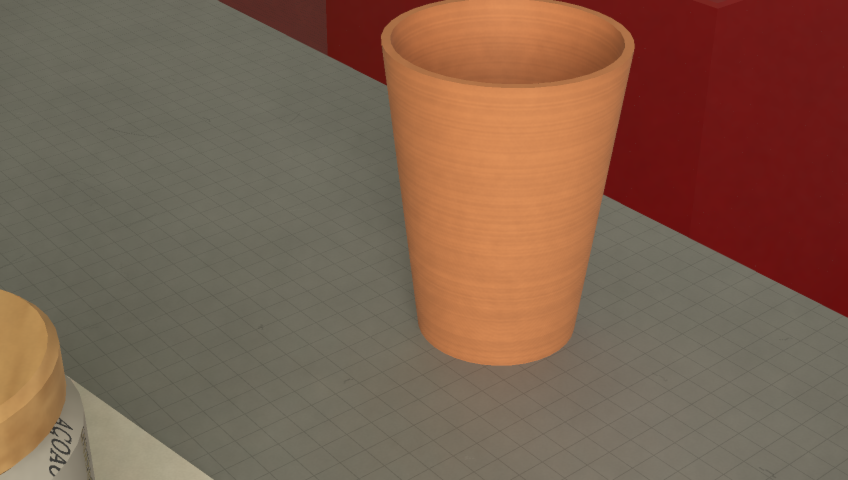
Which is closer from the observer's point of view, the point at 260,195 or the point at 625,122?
the point at 260,195

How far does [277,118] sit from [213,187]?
74mm

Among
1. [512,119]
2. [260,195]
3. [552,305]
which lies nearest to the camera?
[512,119]

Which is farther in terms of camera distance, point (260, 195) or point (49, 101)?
point (49, 101)

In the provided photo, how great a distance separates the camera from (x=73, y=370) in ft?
1.43

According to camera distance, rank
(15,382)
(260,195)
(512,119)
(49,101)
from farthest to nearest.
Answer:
(49,101), (260,195), (512,119), (15,382)

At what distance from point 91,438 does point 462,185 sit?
141 millimetres

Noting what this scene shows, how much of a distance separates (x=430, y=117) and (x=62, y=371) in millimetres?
160

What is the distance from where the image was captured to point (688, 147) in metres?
1.46

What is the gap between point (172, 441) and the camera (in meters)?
0.40

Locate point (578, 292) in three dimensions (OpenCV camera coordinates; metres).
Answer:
(0.053, 0.018, 0.441)

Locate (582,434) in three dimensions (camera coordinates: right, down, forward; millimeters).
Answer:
(50, 62, 407)

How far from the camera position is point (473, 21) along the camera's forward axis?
0.44 meters

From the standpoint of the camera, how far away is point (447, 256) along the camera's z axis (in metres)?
0.42

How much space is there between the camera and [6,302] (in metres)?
0.27

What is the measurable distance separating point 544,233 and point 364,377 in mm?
80

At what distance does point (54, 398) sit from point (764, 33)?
1288 millimetres

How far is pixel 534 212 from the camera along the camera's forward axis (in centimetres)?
40.2

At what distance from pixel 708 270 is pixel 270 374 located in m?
0.18

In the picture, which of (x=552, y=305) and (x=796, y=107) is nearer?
(x=552, y=305)

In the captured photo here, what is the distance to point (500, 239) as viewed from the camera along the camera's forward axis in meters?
0.41

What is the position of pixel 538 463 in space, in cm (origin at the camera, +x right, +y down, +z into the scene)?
(3.5, 6.9, 39.4)

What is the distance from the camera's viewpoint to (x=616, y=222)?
52.7 cm
